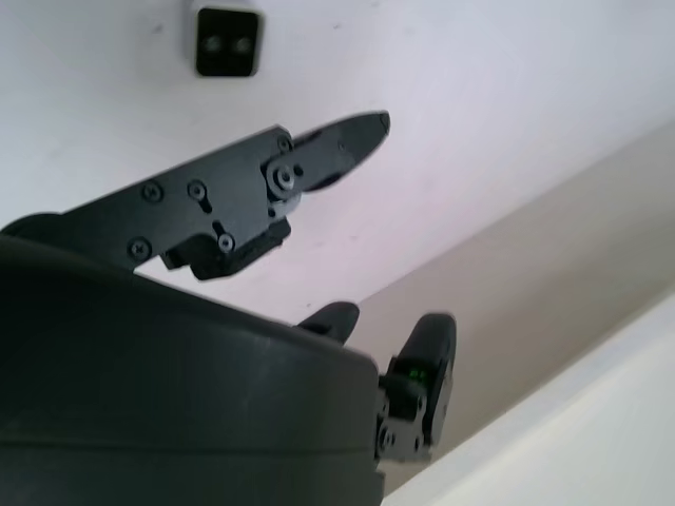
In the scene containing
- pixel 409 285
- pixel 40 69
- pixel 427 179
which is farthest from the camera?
pixel 409 285

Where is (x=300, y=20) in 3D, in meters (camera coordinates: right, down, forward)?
(-0.031, -0.159, 0.279)

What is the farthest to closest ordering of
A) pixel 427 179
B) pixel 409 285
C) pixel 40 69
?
pixel 409 285, pixel 427 179, pixel 40 69

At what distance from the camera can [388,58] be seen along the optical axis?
13.56 inches

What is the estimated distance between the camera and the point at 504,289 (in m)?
0.731

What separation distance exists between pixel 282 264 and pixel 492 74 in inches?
12.30

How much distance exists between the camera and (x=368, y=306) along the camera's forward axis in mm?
692

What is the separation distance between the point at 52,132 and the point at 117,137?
36mm

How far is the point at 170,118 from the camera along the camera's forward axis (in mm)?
283

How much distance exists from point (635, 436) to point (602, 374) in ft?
0.286

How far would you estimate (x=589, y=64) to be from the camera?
0.529m

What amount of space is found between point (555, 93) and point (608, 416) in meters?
0.448

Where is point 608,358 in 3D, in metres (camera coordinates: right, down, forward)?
(0.381, 0.153, 0.598)

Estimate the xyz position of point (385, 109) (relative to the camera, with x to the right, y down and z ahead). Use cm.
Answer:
(3.7, -13.6, 38.8)

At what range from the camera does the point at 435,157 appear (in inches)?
19.59

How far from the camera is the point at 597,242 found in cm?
78.1

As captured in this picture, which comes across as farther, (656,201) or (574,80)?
(656,201)

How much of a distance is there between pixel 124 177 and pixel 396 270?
0.464 metres

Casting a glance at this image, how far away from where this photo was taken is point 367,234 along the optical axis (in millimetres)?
546

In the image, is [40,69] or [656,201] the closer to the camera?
[40,69]

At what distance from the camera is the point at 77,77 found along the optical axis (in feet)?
0.777

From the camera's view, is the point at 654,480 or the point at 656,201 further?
the point at 656,201

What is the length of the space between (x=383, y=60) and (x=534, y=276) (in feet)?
1.794
